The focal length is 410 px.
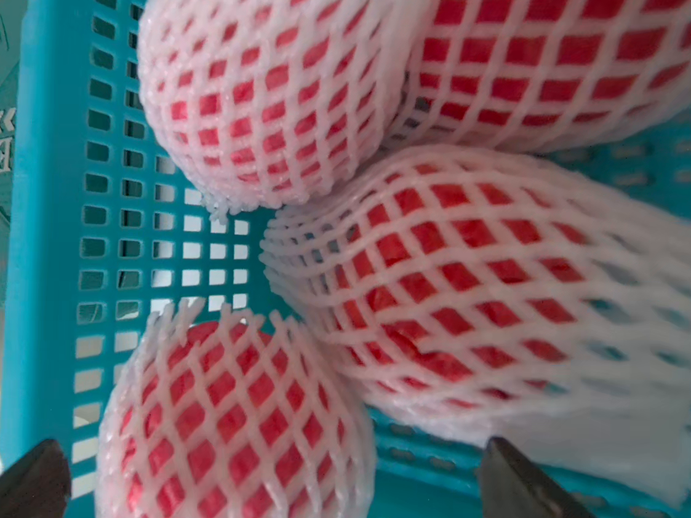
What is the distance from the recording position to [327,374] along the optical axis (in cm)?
11.7

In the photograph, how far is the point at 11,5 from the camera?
195 millimetres

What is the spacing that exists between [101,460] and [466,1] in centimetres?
14.2

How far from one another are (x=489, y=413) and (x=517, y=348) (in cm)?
1.6

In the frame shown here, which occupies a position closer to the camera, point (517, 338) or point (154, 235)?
point (517, 338)

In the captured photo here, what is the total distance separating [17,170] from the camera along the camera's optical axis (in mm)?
111

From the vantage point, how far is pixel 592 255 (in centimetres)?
10.2

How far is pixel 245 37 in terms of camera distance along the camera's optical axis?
0.304 feet

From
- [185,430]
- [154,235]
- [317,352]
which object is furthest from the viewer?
[154,235]

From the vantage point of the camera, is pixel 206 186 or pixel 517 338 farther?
pixel 206 186

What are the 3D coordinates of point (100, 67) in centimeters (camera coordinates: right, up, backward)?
(-8.4, 6.2, -12.5)

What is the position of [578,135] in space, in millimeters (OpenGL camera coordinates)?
(59, 31, -121)

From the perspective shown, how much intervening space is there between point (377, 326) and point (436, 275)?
0.019 m

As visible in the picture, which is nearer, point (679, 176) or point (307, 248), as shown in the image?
point (307, 248)

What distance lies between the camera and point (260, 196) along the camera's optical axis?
0.408 ft

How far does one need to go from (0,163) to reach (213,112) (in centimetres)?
18.2

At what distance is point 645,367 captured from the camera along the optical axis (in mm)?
104

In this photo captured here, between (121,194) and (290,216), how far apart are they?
0.063 meters

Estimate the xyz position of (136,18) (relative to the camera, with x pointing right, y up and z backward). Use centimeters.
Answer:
(-7.8, 8.4, -13.7)

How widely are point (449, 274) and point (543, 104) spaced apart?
1.83 inches

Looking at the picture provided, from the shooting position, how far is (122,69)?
13.2 centimetres

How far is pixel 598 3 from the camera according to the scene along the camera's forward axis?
0.098m

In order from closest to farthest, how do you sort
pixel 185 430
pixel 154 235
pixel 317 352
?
1. pixel 185 430
2. pixel 317 352
3. pixel 154 235
